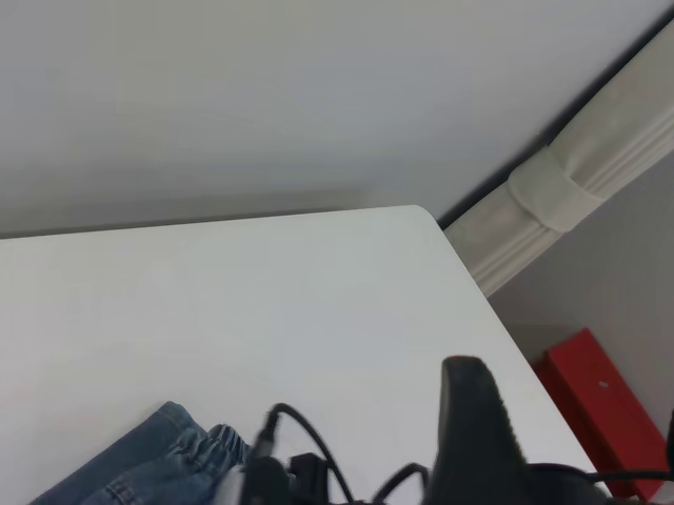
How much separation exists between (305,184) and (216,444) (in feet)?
1.596

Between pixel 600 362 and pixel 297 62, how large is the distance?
1.185 m

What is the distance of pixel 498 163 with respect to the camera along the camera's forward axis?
4.259ft

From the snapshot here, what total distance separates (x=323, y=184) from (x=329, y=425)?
0.440 metres

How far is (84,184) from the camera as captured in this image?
0.676m

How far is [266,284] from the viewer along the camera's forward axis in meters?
0.691

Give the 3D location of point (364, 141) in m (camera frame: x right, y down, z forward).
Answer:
(0.030, -0.169, 0.915)

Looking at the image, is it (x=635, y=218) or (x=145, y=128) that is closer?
(x=145, y=128)

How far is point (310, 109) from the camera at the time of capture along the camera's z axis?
0.770 m

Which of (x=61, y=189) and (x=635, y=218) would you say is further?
(x=635, y=218)

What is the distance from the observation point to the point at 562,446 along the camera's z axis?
834 millimetres

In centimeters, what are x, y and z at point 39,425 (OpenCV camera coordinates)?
(-21.9, 11.9, 46.9)

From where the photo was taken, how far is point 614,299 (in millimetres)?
1499

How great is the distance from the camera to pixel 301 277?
2.402 ft

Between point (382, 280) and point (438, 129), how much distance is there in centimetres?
31.4

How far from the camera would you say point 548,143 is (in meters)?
1.317

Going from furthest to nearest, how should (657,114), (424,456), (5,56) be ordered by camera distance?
1. (657,114)
2. (424,456)
3. (5,56)

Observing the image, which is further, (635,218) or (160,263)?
(635,218)

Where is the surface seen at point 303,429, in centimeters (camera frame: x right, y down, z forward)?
(-3.8, 16.0, 60.8)

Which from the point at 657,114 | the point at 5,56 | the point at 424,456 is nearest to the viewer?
the point at 5,56

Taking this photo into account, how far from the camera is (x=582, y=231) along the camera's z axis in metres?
1.519

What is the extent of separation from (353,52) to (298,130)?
0.130m

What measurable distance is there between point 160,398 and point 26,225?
273mm
